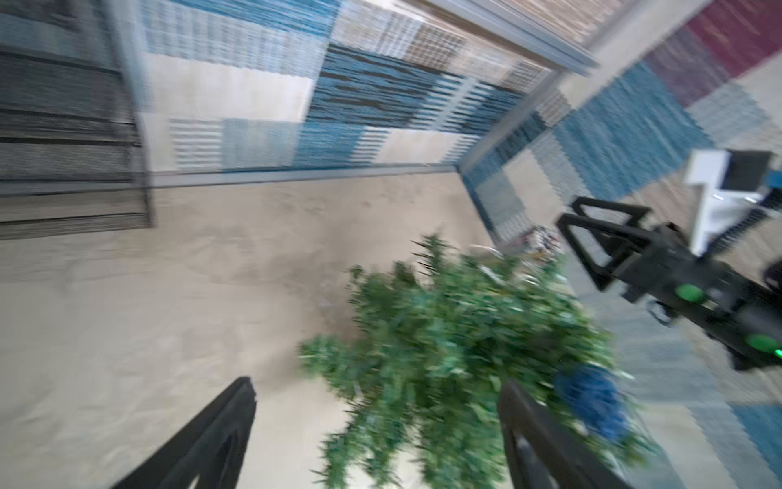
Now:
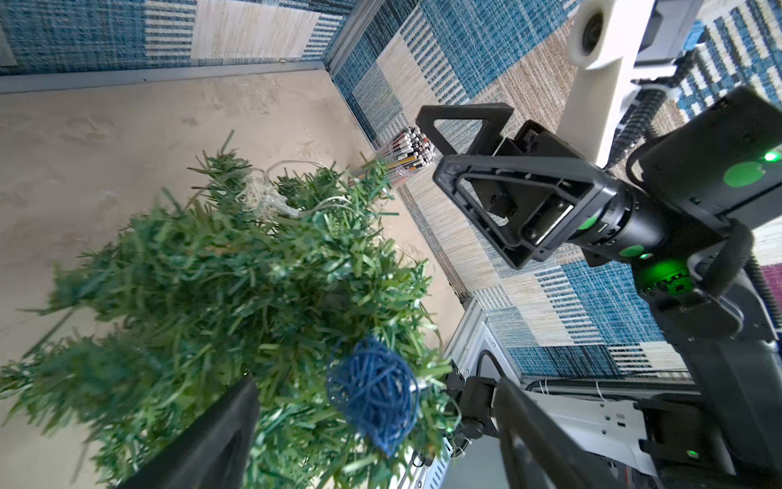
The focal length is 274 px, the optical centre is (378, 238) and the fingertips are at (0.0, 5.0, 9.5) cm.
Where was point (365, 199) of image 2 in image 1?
[545, 280]
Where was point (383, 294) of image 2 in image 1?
[588, 340]
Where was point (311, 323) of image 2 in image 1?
[520, 354]
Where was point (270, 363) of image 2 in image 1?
[498, 371]
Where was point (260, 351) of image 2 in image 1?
[488, 362]
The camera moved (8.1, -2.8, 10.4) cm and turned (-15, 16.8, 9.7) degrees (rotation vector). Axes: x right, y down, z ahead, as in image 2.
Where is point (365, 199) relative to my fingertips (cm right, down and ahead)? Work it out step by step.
In image 1: (545, 280)
Lens distortion: small
Without the rotation = (545, 280) rotated by (15, -16.8, -9.7) degrees = (448, 188)
Disparity in x = 448 − 365 = 83 px
Pixels from centre = 448 − 378 = 70 px
Depth = (focal length × move right − pixels from centre × move ahead) ÷ disparity = (274 × 8.1 − 70 × 10.4) ÷ 83 = (2219.4 − 728) ÷ 83 = 1491.4 ÷ 83 = 18.0 cm
Right of the camera ≈ -0.8 cm
Down from the camera ≈ -2.4 cm
From the fingertips = (right, down, depth) − fingertips = (-0.8, -2.4, 18.0) − (0.0, 5.0, 9.5) = (-0.8, -7.4, 8.5) cm
Would the fingertips close on that exact spot? no
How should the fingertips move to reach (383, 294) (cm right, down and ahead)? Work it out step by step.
In image 1: (588, 340)
Lens distortion: small
Without the rotation = (588, 340) rotated by (15, -16.8, -9.7) degrees = (481, 231)
Disparity in x = 481 − 383 = 98 px
Pixels from centre = 481 − 378 = 103 px
Depth = (focal length × move right − pixels from centre × move ahead) ÷ disparity = (274 × 8.1 − 103 × 10.4) ÷ 98 = (2219.4 − 1071.2) ÷ 98 = 1148.2 ÷ 98 = 11.7 cm
Right of the camera = (x − centre x) × depth ÷ focal length = (383 − 378) × 11.7 ÷ 274 = 0.2 cm
Down from the camera = (y − centre y) × depth ÷ focal length = (294 − 238) × 11.7 ÷ 274 = 2.4 cm
From the fingertips = (right, down, depth) − fingertips = (0.2, 2.4, 11.7) − (0.0, 5.0, 9.5) = (0.2, -2.6, 2.2) cm
Would the fingertips close on that exact spot? no
